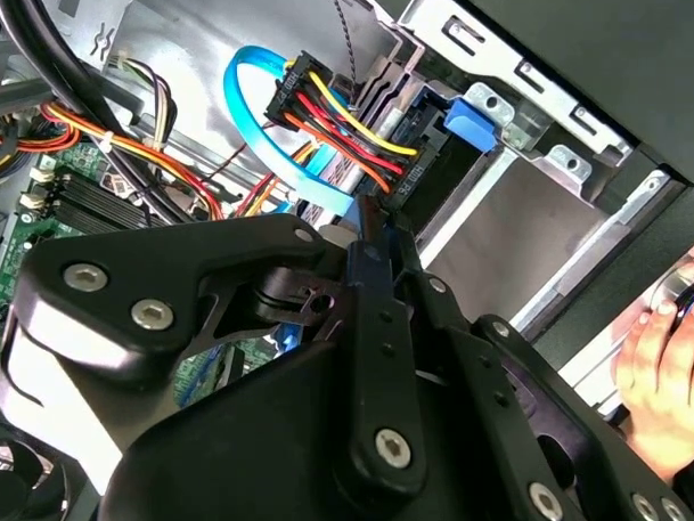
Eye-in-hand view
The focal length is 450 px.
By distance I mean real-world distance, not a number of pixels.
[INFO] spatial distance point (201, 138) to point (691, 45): 26 cm
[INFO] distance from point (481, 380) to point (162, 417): 6 cm
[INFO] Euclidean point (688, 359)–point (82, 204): 45 cm
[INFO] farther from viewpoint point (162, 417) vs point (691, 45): point (691, 45)
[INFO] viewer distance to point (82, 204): 29 cm
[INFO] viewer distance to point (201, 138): 30 cm
